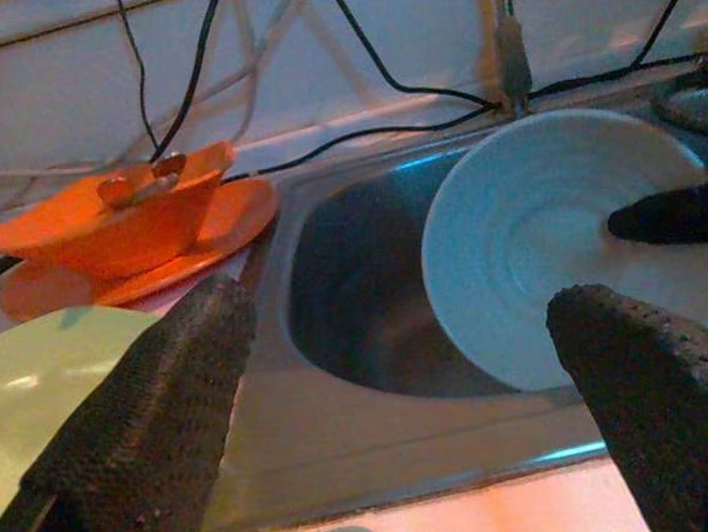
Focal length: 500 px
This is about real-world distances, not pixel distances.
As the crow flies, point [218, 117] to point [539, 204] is 42 centimeters.
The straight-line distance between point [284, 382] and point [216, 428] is 15 centimeters.
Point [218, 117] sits 58 centimeters from the camera.
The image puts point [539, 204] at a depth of 28 centimeters.
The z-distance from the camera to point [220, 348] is 8 centimeters.
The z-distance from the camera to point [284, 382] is 23 centimeters.
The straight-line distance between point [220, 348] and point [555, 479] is 12 centimeters.
